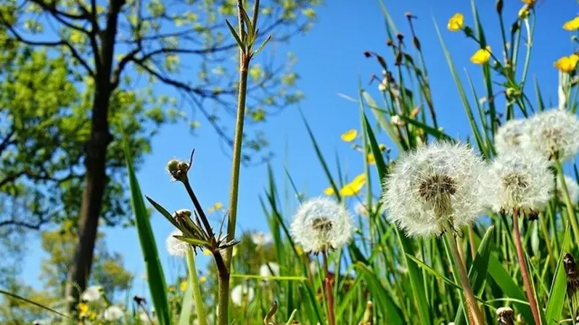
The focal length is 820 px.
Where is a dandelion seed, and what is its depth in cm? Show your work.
Pixel: (434, 188)
Edge pixels: (389, 215), (481, 160)
Apparent size = sqrt((481 - 389)^2 + (215 - 160)^2) = 107 px
Actual size ≈ 4.8 cm
Distance from the camera = focal length * actual size / apparent size = 820 * 4.8 / 107 = 36.8 cm
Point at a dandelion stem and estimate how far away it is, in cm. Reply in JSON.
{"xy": [525, 271], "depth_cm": 38.0}
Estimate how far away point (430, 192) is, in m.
0.366
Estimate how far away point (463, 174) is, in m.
0.361
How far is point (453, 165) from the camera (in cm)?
36.7
